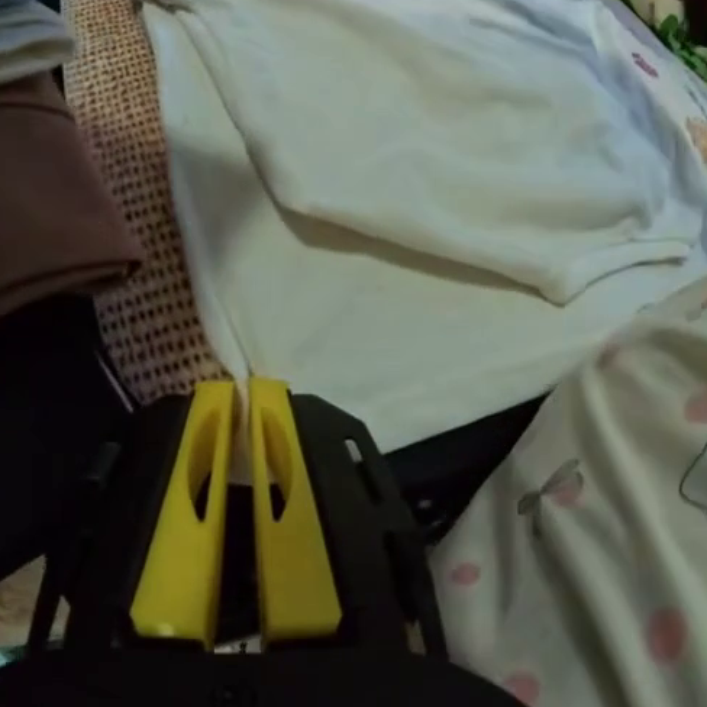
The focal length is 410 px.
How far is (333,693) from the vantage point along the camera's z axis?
0.045 metres

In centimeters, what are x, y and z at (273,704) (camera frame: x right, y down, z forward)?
(-0.8, 4.7, 4.2)

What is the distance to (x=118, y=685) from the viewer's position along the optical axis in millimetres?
38

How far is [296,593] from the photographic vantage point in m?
0.065

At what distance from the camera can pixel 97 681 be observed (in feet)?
0.122

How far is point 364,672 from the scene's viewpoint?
49mm

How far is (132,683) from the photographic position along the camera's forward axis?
0.128 ft

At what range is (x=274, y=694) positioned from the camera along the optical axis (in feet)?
0.142

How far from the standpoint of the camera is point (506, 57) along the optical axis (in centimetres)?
31.2

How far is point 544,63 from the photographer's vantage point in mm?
335
